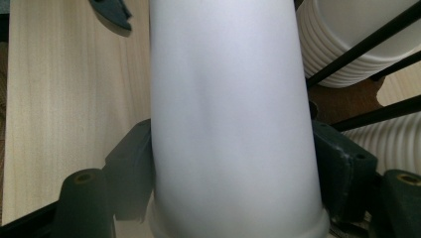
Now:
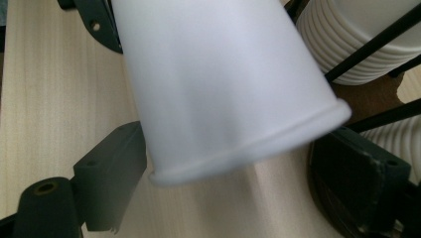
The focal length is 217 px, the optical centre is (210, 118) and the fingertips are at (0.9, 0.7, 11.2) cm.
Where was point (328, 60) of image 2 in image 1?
[313, 64]
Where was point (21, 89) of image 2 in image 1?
[25, 83]
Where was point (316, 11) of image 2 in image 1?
[304, 17]
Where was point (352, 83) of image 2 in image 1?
[336, 86]
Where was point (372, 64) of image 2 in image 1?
[352, 71]
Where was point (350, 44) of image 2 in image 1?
[331, 51]
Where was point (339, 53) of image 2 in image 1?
[322, 58]
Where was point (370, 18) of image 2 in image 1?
[349, 30]
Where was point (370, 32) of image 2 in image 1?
[350, 42]
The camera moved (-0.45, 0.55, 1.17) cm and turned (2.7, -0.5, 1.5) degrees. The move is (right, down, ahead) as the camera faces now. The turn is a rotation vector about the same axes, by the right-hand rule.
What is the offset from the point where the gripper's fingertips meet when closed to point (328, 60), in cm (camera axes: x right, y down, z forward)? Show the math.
Same point in image 1: (313, 64)
Lens distortion: small
With the camera's turn undone = (313, 64) rotated by (-2.7, 0.5, -1.5) degrees = (313, 72)
Parallax in x = 313 - 328 = -15 px
Pixels from centre = 313 - 210 = 103 px
Depth = (focal length * move right - pixels from centre * move ahead) / parallax = (217 * (-0.45) - 103 * 1.17) / (-15) = (-97.65 - 120.51) / (-15) = -218.16 / (-15) = 14.5 cm
Right of the camera = (x - centre x) * depth / focal length = (328 - 210) * 14.5 / 217 = 7.9 cm
Down from the camera = (y - centre y) * depth / focal length = (60 - 118) * 14.5 / 217 = -3.9 cm
From the fingertips = (right, down, depth) - fingertips = (7.9, -3.9, 14.5) - (0.9, 0.7, 11.2) = (7.0, -4.6, 3.3) cm
Is that point where the fingertips would close? no
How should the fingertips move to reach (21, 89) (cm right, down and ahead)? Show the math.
Same point in image 1: (25, 83)
Lens distortion: small
With the camera's turn undone = (25, 83) rotated by (-2.7, 0.5, -1.5) degrees = (29, 98)
Parallax in y = 98 - 89 = 9 px, too small to triangulate
Depth ~ 14.8 cm
Right of the camera = (x - centre x) * depth / focal length = (21 - 210) * 14.8 / 217 = -12.9 cm
Down from the camera = (y - centre y) * depth / focal length = (89 - 118) * 14.8 / 217 = -2.0 cm
From the fingertips = (right, down, depth) - fingertips = (-12.9, -2.0, 14.8) - (0.9, 0.7, 11.2) = (-13.8, -2.7, 3.6) cm
Is that point where the fingertips would close? no
